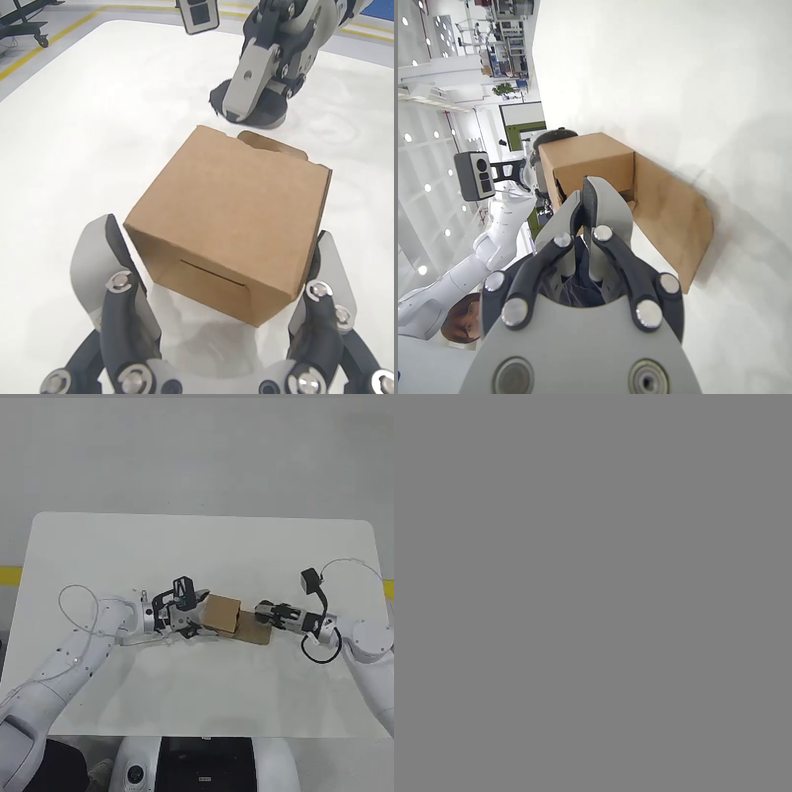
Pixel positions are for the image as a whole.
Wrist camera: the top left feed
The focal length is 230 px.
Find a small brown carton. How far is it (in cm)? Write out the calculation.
Pixel: (228, 212)
Edges: (151, 183), (312, 254)
Apparent size = sqrt((312 - 151)^2 + (254 - 183)^2) = 176 px
Actual size: about 8.0 cm
Distance = focal length * actual size / apparent size = 230 * 8.0 / 176 = 10.5 cm
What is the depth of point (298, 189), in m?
0.111
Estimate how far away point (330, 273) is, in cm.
9.6
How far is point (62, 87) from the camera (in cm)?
28.9
